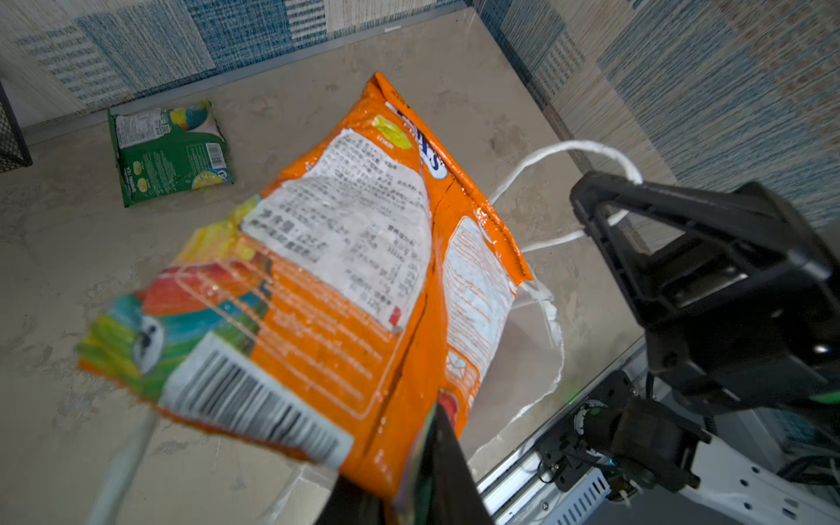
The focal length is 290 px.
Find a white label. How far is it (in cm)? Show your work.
Location: (345, 219)
Edges: (296, 179), (427, 266)
Size in pixels = sqrt((427 - 296)^2 + (266 - 179)^2) = 157 px
Real size ≈ 4.6 cm
Distance = focal length * real size / size in pixels = 290 * 4.6 / 157 = 8.5 cm
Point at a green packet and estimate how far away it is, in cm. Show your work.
Location: (170, 145)
Edges: (163, 109), (178, 191)
Size in pixels = sqrt((178 - 163)^2 + (191 - 109)^2) = 83 px
Real size ≈ 11.7 cm
Distance = focal length * real size / size in pixels = 290 * 11.7 / 83 = 40.9 cm
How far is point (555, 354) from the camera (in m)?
0.209
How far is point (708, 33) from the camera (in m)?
0.391
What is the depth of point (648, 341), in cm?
15.3
